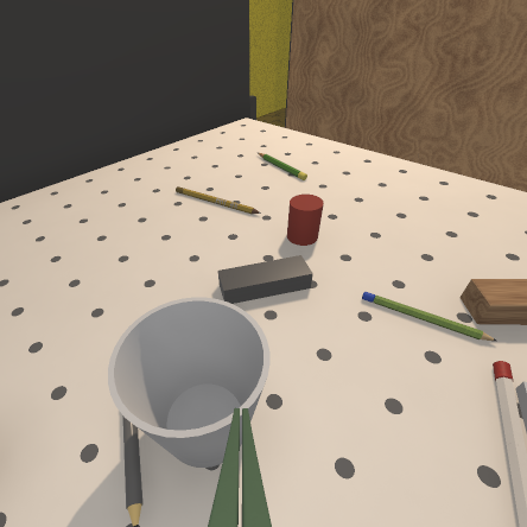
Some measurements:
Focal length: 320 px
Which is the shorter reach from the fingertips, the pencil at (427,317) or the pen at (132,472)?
pen
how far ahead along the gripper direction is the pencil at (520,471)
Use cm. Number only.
4.9
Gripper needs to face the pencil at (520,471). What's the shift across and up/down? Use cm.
right 14.9, down 4.9
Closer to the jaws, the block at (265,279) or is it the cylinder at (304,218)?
block
